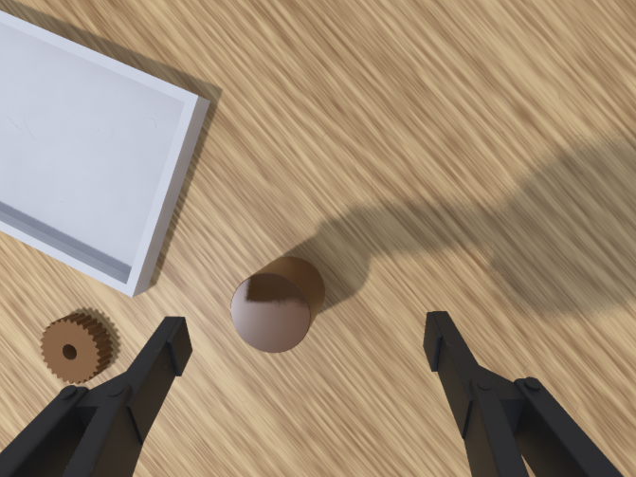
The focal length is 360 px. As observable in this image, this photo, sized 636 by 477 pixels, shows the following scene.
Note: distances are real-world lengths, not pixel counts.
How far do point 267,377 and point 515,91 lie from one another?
0.219 meters

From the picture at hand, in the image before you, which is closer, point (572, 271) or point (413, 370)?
point (572, 271)

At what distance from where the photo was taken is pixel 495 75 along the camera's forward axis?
0.185 m

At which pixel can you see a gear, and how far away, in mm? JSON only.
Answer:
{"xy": [85, 344], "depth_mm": 246}

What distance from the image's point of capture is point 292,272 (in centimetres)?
19.0

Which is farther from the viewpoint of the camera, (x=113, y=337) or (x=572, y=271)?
(x=113, y=337)

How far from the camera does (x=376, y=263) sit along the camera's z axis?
21.2cm

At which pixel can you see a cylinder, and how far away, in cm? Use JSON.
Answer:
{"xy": [278, 304], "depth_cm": 18.3}

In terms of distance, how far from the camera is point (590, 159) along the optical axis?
7.16 inches

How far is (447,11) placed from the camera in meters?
0.184

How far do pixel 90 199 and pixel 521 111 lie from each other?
0.261 metres

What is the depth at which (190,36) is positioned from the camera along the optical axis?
213 millimetres

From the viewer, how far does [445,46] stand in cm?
18.7

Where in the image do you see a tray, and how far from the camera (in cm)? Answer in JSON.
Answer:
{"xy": [81, 151], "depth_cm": 23.5}

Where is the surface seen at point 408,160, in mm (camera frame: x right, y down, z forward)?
(50, -43, 199)

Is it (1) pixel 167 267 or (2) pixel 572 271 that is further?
(1) pixel 167 267

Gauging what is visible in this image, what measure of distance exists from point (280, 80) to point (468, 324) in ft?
0.576

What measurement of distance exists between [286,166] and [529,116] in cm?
13.2

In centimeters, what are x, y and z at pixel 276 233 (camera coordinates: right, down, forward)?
(-2.5, -0.3, 22.1)

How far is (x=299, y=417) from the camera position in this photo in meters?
0.237
